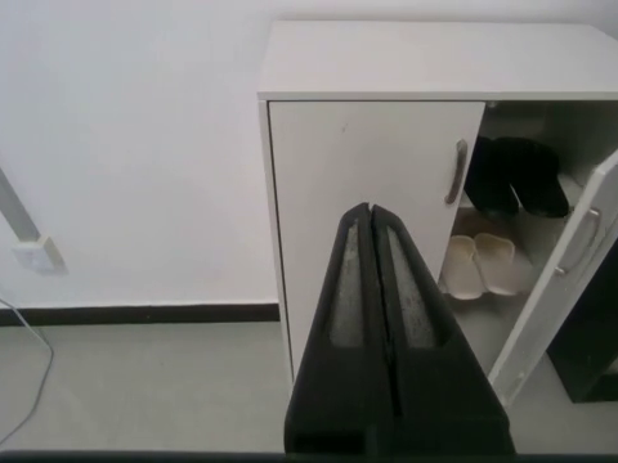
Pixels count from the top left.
Straight-line distance, point (177, 435) to the cabinet at pixel (466, 58): 1062 millimeters.
Straight-line distance, point (532, 434) to point (180, 423): 912 millimeters.
Straight-line distance, point (456, 54) to point (202, 347): 1015 millimeters.
Straight-line distance, point (233, 71) to point (88, 243): 610 millimeters.
From where the picture was taken, the cabinet at pixel (466, 58) is about 607 millimeters away.
